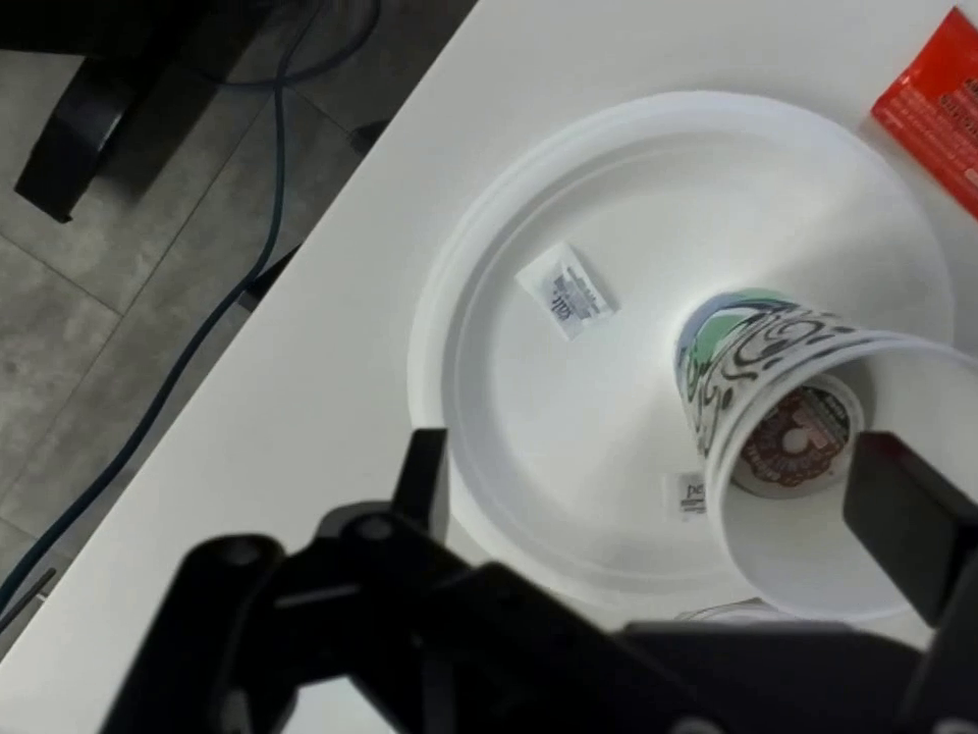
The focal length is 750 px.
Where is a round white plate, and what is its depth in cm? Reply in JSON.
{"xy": [707, 192], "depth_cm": 30.3}
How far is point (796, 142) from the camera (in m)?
0.29
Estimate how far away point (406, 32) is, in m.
1.11
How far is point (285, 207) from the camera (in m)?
1.19
